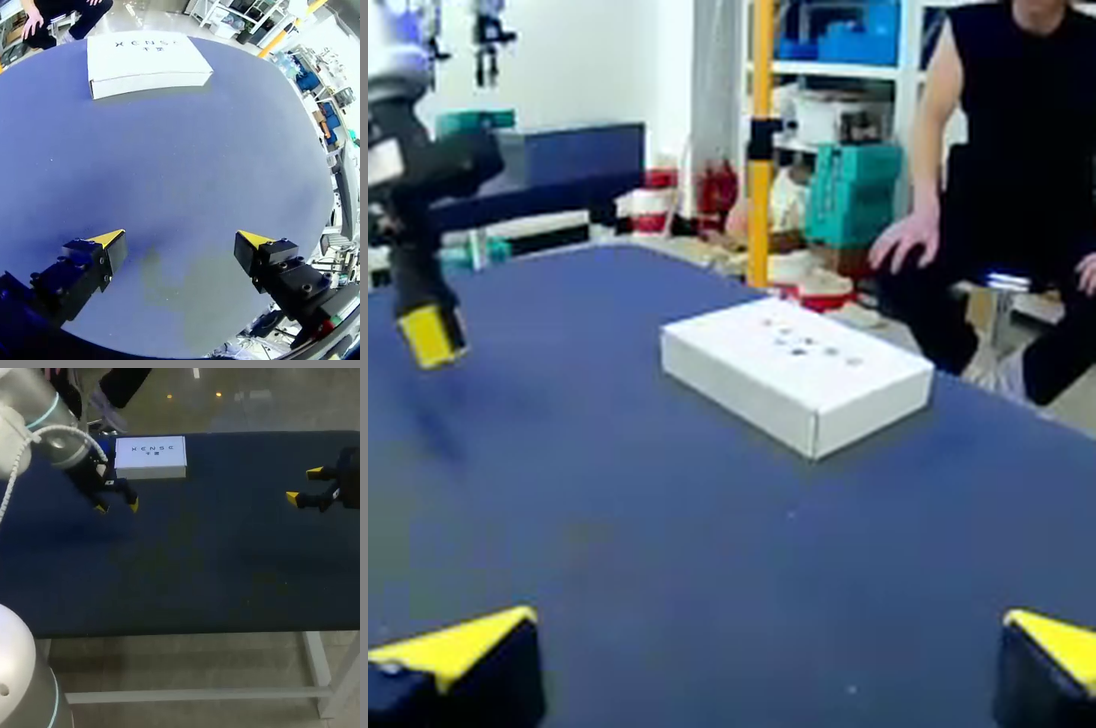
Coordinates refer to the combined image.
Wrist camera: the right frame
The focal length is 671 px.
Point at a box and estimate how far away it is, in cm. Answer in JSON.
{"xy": [797, 371], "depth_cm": 53.6}
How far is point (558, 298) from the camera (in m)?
0.808
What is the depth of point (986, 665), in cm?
31.9
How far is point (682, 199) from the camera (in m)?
3.889
